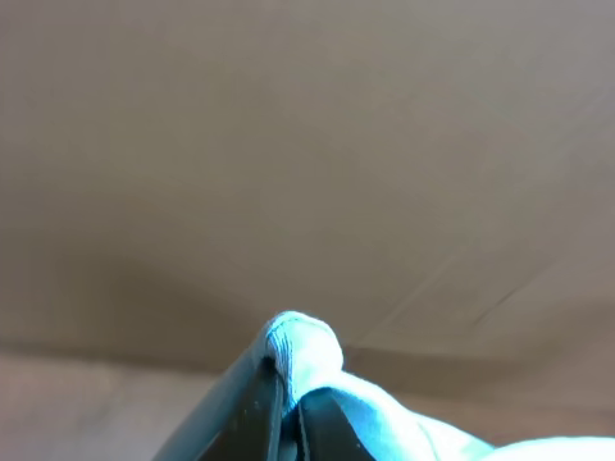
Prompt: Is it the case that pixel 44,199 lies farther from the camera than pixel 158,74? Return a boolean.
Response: True

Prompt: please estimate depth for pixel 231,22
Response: 25.4 centimetres

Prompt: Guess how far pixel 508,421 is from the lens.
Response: 75.7 centimetres

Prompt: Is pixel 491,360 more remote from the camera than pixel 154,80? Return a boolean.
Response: True

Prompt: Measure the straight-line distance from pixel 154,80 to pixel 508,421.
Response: 80.4 centimetres

